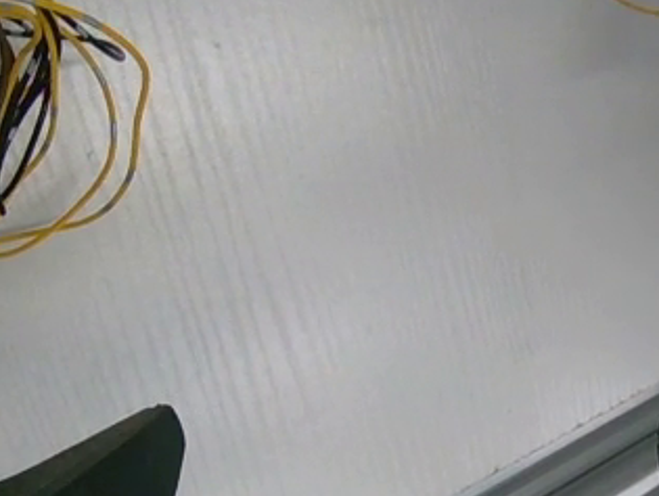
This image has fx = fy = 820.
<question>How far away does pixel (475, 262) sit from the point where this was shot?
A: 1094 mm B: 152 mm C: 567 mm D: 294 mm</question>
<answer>D</answer>
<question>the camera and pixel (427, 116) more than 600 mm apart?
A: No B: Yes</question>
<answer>A</answer>
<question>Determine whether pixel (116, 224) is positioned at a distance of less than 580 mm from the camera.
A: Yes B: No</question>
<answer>A</answer>
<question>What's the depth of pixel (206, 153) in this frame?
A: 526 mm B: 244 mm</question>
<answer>B</answer>
